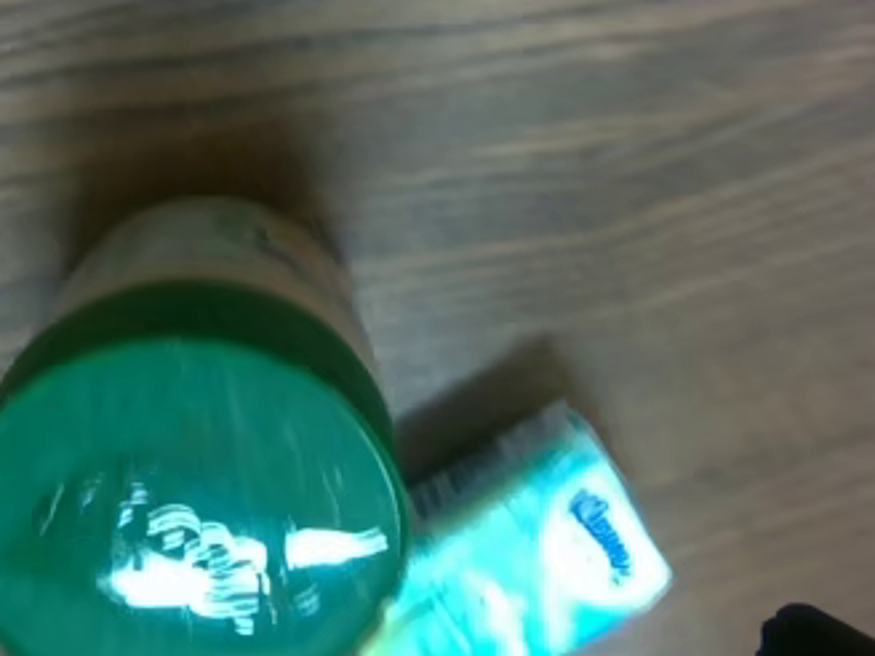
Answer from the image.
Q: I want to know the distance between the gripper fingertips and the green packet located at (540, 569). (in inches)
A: 4.6 inches
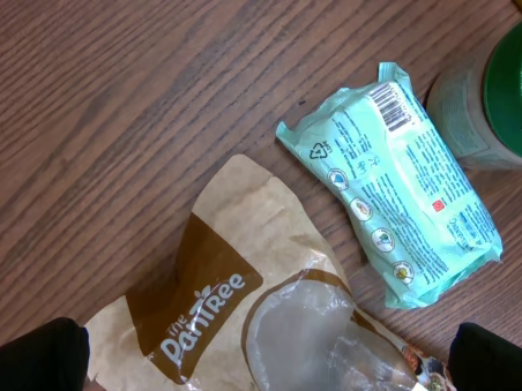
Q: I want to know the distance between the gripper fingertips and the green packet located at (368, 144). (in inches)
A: 5.3 inches
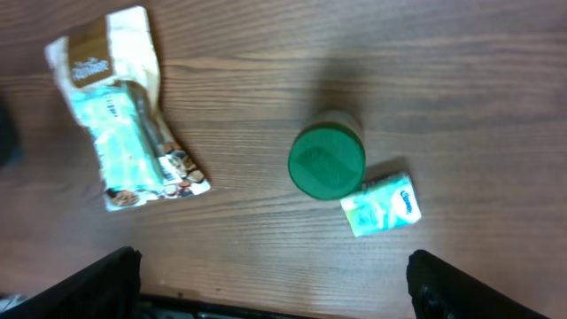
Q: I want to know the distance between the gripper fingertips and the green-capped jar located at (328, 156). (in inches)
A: 6.1 inches
